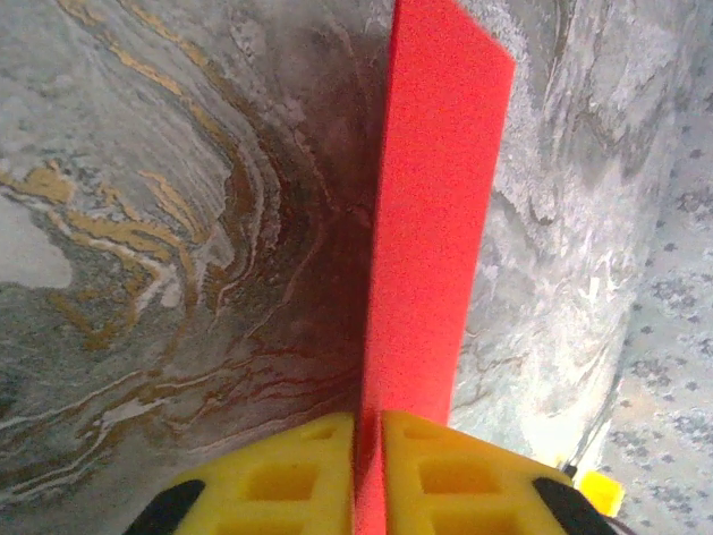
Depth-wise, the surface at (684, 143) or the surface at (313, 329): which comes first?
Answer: the surface at (313, 329)
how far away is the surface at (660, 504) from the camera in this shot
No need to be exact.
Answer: ~0.63 metres
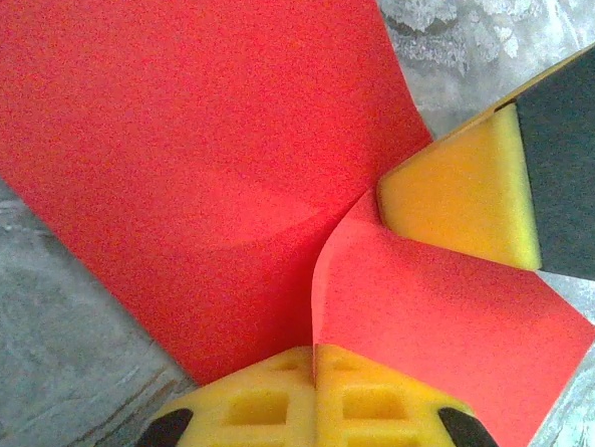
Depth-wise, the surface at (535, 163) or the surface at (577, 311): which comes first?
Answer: the surface at (535, 163)
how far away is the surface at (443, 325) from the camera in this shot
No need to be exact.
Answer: ~0.12 metres
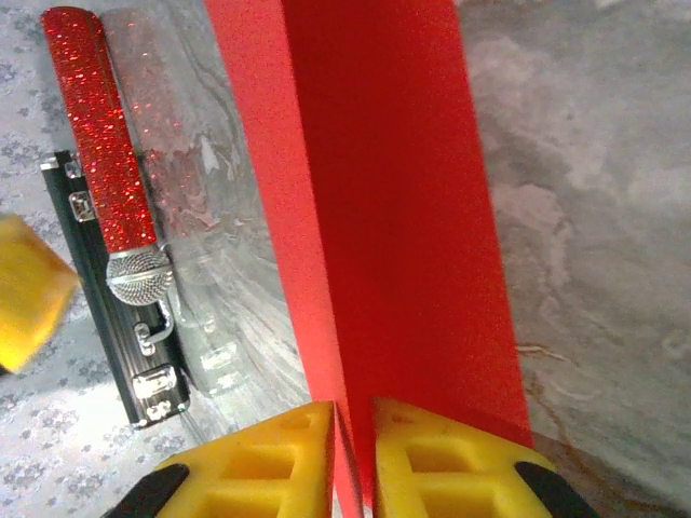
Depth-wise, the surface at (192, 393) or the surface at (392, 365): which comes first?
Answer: the surface at (392, 365)
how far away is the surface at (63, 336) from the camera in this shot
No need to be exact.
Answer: ~0.64 metres
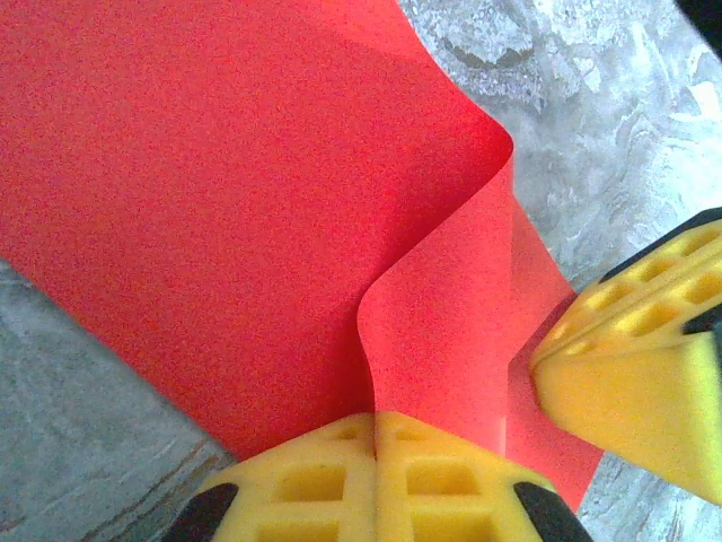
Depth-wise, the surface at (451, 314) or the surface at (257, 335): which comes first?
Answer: the surface at (257, 335)
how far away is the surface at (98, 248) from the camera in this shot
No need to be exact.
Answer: ~0.07 metres
